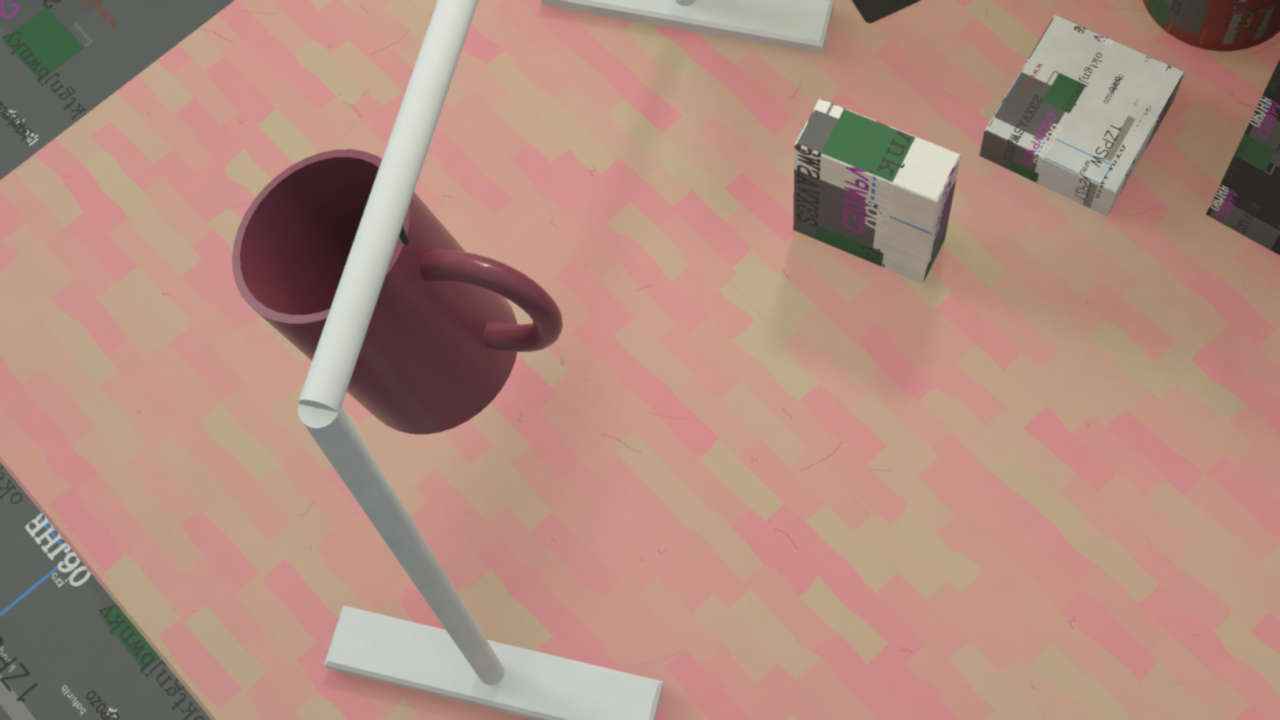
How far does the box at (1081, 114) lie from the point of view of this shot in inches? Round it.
36 inches

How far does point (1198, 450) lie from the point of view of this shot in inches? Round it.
35 inches

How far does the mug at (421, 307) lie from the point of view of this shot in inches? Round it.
24 inches

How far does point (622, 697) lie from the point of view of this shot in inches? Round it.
33 inches

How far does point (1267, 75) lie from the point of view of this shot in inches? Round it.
38 inches

